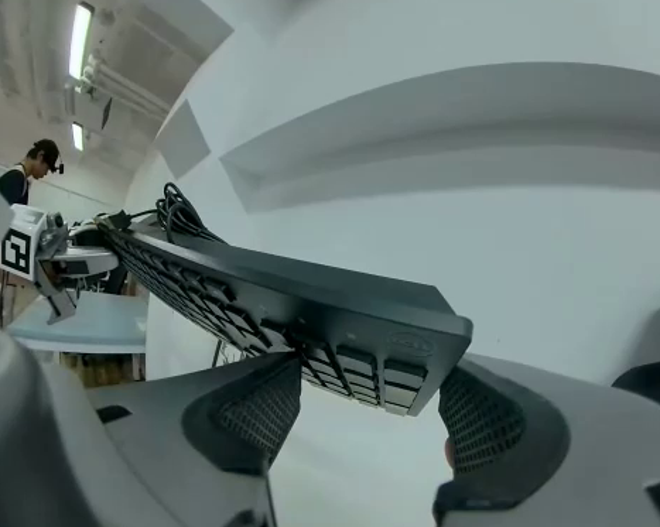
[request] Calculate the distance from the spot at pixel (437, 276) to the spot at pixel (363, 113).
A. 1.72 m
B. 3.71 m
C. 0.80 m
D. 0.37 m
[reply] D.
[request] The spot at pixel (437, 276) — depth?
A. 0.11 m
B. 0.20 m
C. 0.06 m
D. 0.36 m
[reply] D.
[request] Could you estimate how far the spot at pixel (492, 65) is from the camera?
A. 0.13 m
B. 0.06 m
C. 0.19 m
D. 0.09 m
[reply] C.
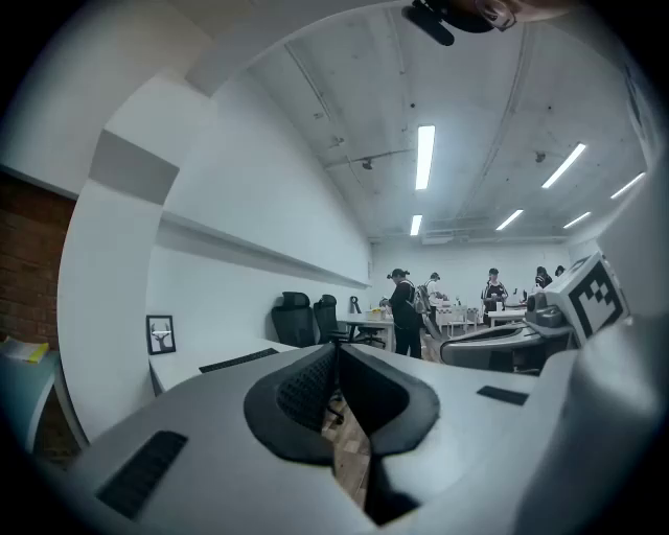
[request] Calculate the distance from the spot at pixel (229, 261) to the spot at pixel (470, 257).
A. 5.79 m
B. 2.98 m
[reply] A.
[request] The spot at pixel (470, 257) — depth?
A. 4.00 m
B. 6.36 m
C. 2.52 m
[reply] A.
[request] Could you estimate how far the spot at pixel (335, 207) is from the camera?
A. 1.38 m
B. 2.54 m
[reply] B.
